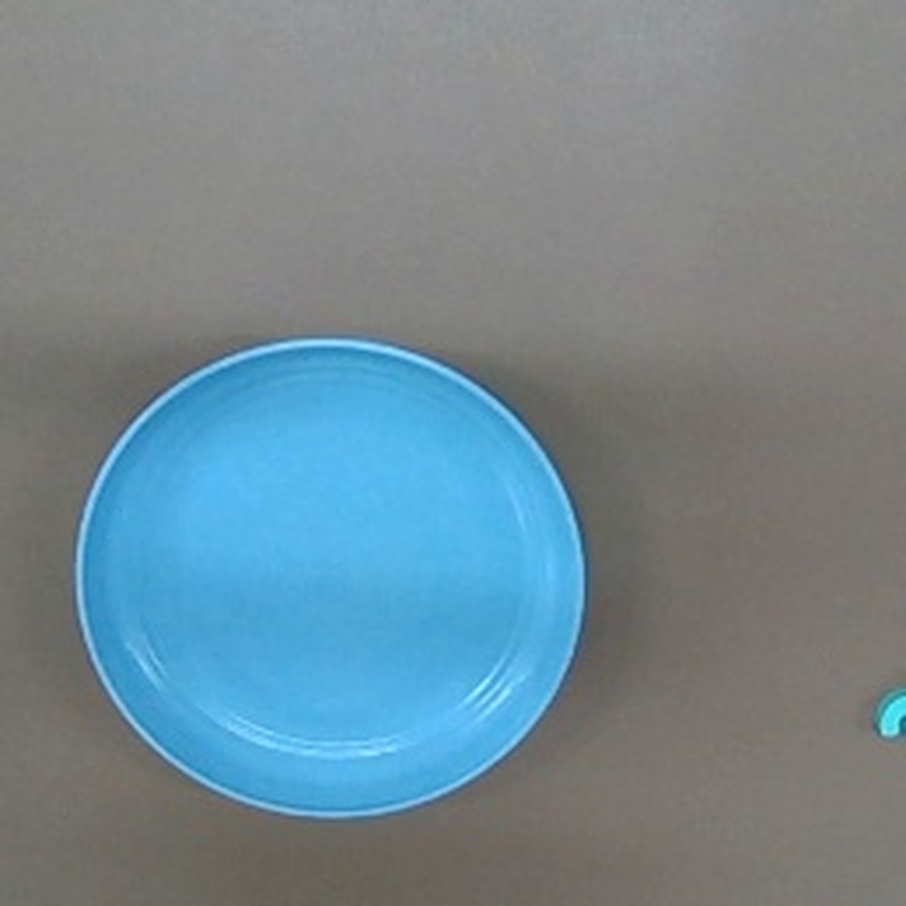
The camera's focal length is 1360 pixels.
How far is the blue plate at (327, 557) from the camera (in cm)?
54.0
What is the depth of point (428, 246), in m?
0.523
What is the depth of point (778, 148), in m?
0.517
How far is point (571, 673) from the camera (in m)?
0.570
